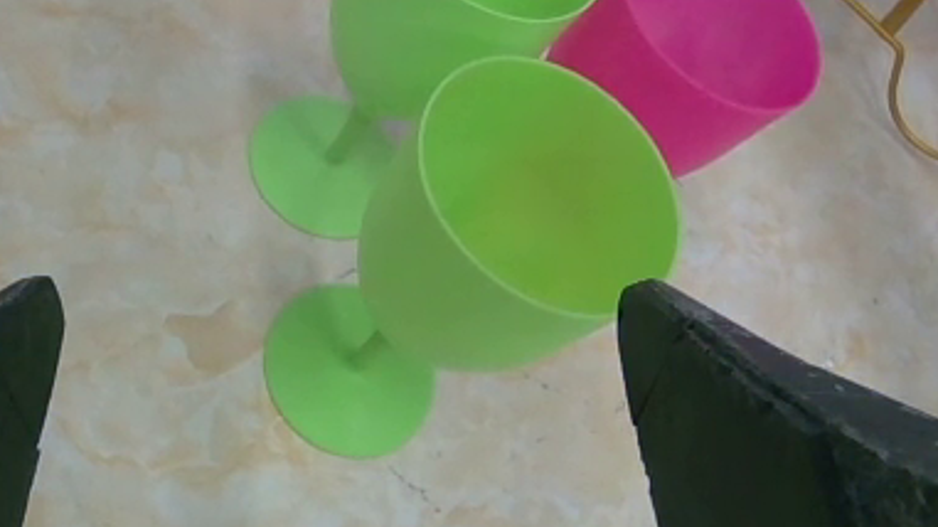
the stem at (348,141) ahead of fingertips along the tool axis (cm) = 22
